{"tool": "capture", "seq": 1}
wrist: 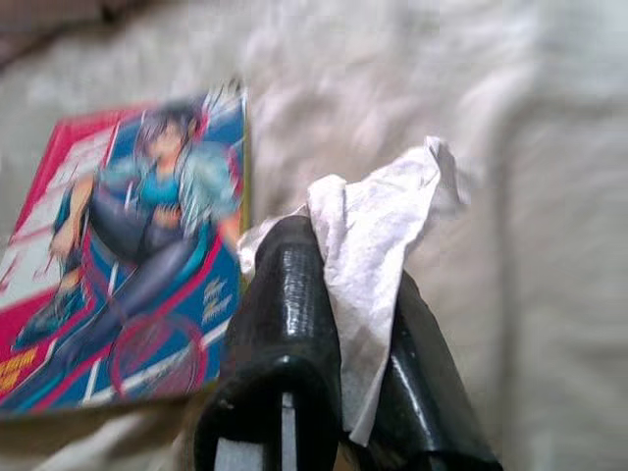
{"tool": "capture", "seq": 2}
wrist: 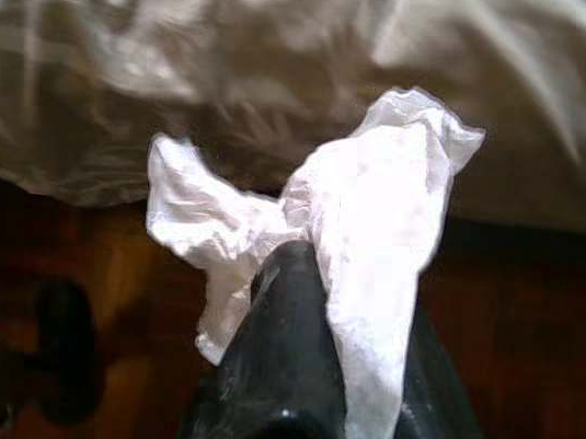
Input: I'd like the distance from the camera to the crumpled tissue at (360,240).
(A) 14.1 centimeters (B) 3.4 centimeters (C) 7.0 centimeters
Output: C
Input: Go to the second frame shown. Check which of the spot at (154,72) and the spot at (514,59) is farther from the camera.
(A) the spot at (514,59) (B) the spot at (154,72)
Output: B
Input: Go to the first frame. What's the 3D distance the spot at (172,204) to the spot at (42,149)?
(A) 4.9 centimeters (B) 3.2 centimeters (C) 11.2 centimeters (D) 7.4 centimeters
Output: C
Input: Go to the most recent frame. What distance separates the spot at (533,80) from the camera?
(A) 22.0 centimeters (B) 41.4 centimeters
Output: A
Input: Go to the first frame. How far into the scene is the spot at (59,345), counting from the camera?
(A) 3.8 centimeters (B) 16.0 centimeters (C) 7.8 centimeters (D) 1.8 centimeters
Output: B
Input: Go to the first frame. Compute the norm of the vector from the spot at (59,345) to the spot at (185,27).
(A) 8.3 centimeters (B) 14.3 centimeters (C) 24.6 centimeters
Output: C
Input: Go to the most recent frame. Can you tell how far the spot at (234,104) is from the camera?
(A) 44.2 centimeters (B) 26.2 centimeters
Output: B
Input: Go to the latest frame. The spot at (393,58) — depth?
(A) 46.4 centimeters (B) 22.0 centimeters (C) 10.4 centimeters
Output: B
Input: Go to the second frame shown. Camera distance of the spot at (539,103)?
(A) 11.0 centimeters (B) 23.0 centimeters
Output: B
